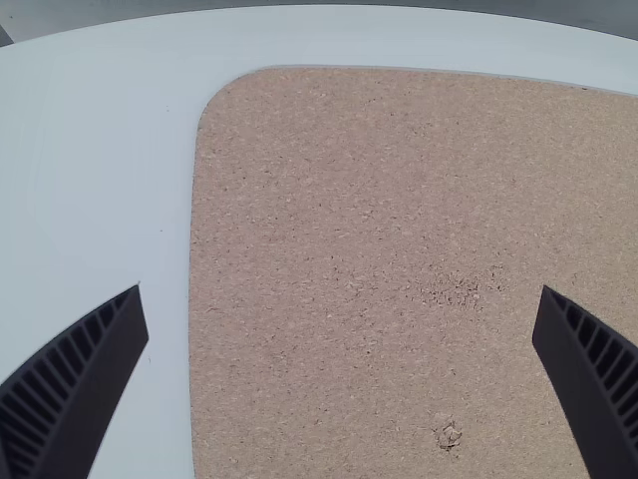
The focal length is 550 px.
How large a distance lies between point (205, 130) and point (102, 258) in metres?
0.083

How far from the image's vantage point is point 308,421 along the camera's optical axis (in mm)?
240

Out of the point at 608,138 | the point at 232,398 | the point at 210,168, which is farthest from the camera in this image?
the point at 608,138

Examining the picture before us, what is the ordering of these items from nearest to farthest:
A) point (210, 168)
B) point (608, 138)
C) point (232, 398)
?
point (232, 398), point (210, 168), point (608, 138)

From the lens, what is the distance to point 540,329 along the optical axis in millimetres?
129

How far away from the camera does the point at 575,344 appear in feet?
0.346

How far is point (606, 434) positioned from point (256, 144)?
0.717 feet

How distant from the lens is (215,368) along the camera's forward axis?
0.797ft

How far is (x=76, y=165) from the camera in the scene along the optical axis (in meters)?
0.257

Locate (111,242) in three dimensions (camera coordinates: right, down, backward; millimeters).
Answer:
(-115, -3, -251)

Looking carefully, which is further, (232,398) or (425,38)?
(425,38)

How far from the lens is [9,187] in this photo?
252 millimetres

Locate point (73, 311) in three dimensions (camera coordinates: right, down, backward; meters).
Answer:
(-0.135, 0.031, -0.243)

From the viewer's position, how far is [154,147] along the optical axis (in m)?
0.262

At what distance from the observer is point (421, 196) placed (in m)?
0.265

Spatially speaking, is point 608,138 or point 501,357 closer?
point 501,357

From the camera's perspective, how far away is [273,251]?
255mm

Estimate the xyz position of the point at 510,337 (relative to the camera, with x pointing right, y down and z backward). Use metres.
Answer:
(0.081, 0.043, -0.253)

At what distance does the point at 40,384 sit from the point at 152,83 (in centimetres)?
22.5

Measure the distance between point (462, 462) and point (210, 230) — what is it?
164 millimetres

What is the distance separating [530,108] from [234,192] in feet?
0.542

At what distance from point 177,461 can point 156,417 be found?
24 millimetres

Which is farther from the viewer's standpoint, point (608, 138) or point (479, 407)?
point (608, 138)
